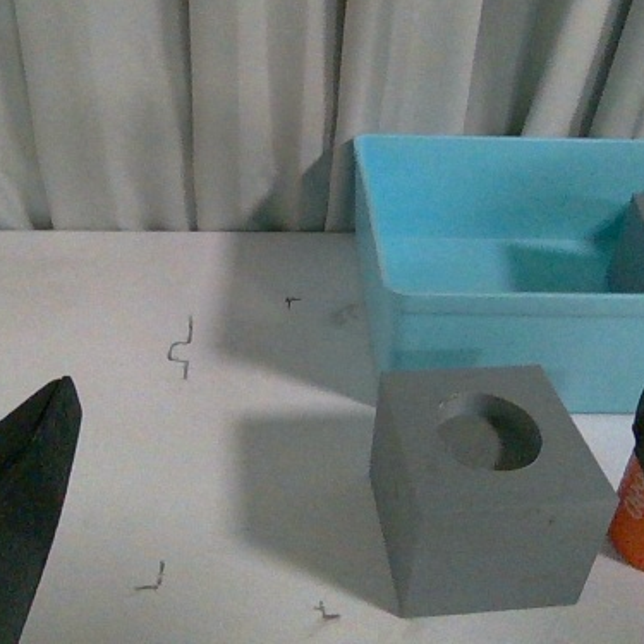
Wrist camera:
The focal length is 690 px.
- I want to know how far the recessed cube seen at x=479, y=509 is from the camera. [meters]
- 0.290 m
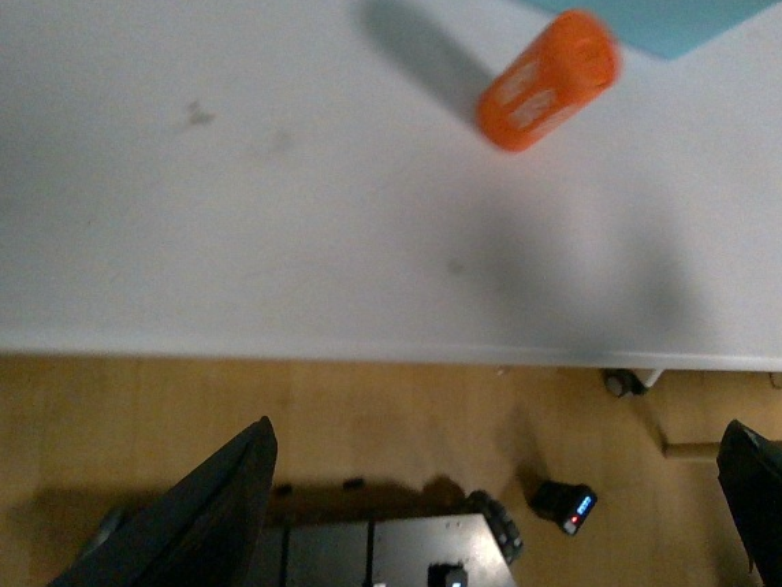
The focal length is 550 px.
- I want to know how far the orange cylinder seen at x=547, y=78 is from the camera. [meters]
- 0.277 m
